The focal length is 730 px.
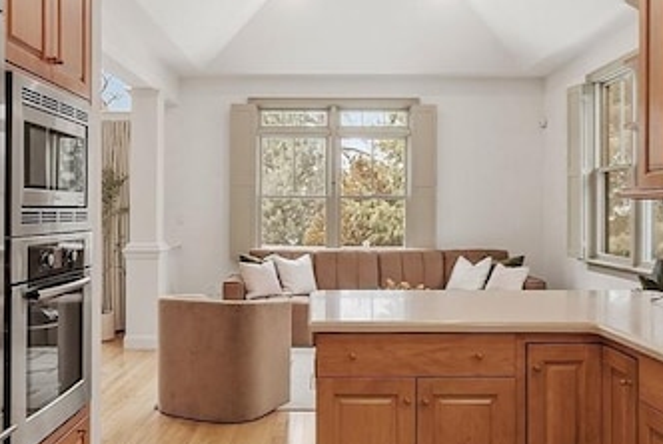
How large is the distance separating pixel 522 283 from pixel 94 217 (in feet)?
13.4

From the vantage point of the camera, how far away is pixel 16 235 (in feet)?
7.24

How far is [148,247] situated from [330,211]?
6.22ft

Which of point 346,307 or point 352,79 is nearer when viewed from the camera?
point 346,307

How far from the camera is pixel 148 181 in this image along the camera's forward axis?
253 inches

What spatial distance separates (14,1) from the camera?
2.24 meters

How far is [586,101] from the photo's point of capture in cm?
606

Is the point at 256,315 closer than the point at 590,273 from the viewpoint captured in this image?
Yes

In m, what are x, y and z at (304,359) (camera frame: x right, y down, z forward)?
(-0.21, 1.08, 5.82)

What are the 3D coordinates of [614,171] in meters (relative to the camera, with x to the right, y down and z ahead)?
(2.26, -0.41, 5.71)

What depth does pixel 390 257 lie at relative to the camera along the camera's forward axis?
7.02 m

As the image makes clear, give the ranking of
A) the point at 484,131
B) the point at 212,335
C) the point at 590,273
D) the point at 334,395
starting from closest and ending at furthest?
the point at 334,395
the point at 212,335
the point at 590,273
the point at 484,131

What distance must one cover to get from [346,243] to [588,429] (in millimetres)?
5143

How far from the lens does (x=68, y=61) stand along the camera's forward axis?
2752 mm

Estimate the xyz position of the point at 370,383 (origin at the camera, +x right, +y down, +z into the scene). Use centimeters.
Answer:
(13, 52, 239)

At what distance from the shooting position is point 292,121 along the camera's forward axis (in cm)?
747

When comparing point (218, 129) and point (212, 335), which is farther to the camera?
point (218, 129)

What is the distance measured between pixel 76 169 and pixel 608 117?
4.49 metres

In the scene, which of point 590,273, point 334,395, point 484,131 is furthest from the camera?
point 484,131

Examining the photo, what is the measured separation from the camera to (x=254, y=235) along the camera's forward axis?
7.35 metres

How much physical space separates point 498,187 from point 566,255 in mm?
1083

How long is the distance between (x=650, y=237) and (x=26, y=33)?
421cm

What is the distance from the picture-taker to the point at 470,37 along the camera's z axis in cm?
683
